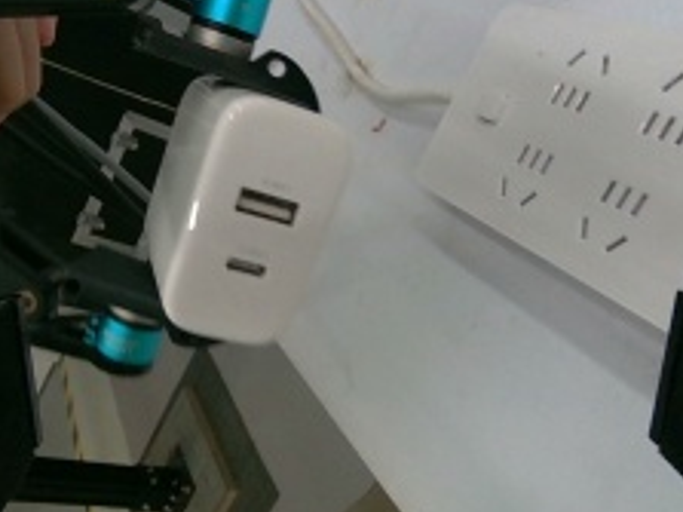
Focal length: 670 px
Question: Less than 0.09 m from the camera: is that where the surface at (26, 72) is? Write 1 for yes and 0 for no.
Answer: 0

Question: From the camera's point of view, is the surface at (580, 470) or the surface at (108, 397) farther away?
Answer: the surface at (108, 397)

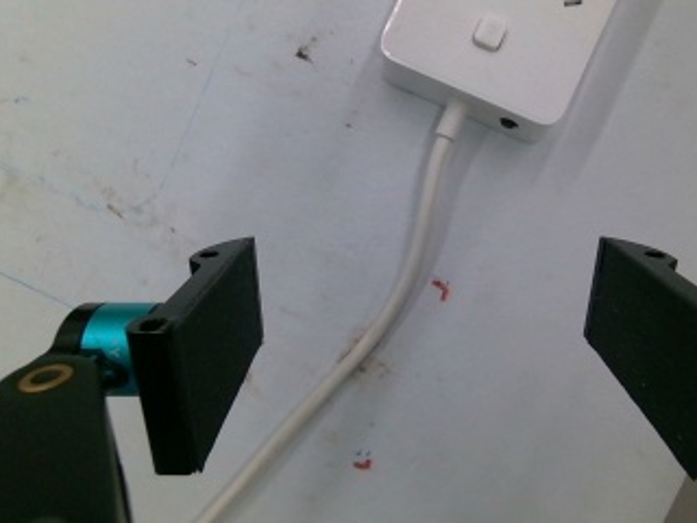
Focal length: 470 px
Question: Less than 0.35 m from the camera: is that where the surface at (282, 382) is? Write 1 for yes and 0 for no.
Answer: 1

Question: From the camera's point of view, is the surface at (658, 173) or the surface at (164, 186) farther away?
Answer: the surface at (164, 186)

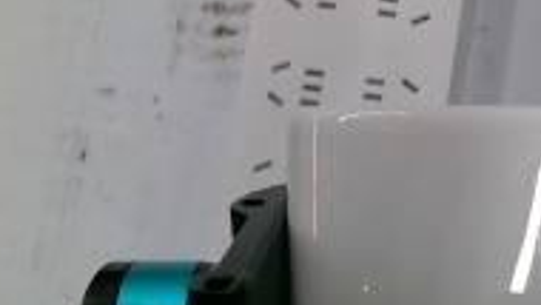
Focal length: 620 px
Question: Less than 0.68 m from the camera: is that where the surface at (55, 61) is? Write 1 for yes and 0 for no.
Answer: 1

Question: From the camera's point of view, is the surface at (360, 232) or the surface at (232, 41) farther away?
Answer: the surface at (232, 41)

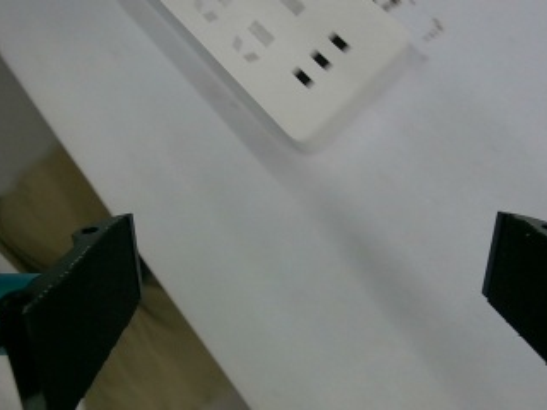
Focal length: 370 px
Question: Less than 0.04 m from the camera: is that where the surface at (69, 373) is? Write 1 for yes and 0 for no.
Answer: 0

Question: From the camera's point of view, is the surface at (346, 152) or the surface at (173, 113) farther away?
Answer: the surface at (173, 113)

